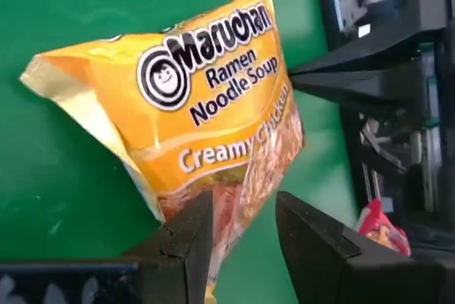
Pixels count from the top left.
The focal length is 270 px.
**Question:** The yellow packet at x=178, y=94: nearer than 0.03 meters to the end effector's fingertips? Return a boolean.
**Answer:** False

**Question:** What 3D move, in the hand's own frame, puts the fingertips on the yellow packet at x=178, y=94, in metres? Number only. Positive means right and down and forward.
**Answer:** [-0.027, -0.041, 0.013]

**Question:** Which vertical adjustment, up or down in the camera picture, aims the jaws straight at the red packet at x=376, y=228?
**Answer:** down

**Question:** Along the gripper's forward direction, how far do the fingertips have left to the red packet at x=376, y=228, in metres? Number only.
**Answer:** 0.168

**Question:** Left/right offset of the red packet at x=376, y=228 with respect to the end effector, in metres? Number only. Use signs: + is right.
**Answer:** 0.168

